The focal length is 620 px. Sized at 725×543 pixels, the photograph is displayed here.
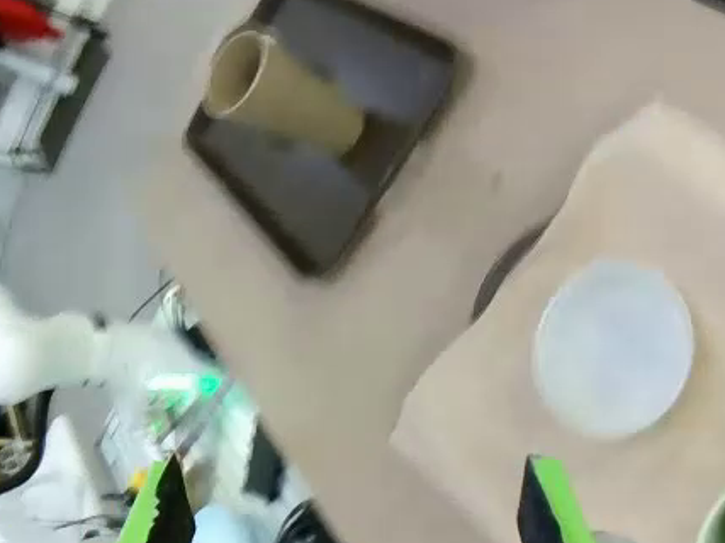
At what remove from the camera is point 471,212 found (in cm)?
55.7

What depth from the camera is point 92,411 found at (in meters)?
2.65

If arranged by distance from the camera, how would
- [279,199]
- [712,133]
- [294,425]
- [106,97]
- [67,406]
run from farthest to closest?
1. [106,97]
2. [67,406]
3. [279,199]
4. [294,425]
5. [712,133]

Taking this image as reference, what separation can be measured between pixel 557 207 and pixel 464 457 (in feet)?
0.73

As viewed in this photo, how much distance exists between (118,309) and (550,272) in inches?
100.31

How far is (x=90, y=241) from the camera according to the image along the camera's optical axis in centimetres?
300.7

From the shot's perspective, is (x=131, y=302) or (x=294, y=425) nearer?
(x=294, y=425)

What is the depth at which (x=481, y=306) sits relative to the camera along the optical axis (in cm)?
49.8

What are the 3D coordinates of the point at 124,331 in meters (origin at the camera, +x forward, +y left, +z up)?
(0.910, 0.371, -0.091)

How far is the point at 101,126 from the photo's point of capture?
10.729 feet

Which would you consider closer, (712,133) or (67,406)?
(712,133)

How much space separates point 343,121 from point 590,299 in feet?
1.09

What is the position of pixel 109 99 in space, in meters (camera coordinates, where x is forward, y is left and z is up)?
(3.281, 1.456, 1.017)

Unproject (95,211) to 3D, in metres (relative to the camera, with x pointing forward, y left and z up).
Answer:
(3.056, 1.410, 0.335)

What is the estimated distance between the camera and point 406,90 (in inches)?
24.98

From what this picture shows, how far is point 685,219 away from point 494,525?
28.6 centimetres

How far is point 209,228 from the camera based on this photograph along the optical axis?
814 millimetres

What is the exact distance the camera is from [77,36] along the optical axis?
3.68 metres

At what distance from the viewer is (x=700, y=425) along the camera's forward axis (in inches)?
15.08

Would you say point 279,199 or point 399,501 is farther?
point 279,199

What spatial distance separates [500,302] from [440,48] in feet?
0.91

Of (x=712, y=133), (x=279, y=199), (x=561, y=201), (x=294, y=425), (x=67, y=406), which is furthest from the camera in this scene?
(x=67, y=406)

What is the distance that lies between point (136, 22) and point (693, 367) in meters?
3.66
